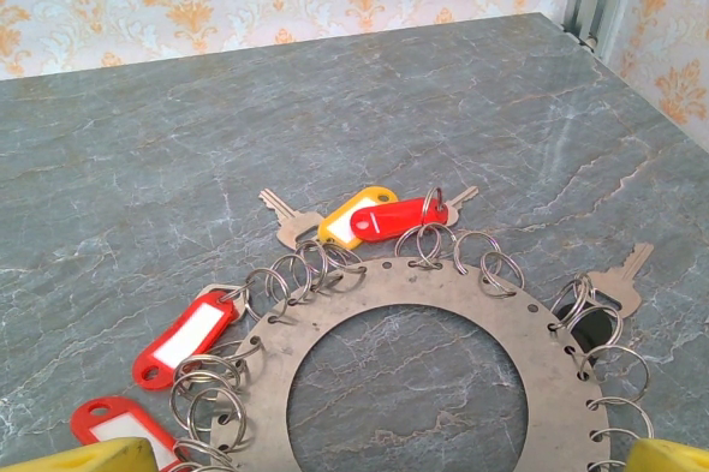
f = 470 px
If this photo were rotated a quarter turn anticlockwise, which part would the red tag seen at (204, 321) end up in, bottom or top?
Bottom.
Suppose the yellow tag seen at (334, 228) was accidentally set down in the red tag seen at (204, 321)'s spot. To return it, should it go right or left in this view?
Right.
